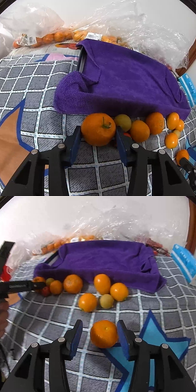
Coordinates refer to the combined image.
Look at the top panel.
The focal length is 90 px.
[INFO] camera distance the purple towel near (127,81) minus the checked cloth near (24,84): 6.2 centimeters
[INFO] the surface at (42,71) depth estimate: 16.6 centimeters
[INFO] the surface at (71,89) → the purple towel near (127,81) length: 13.4 centimeters
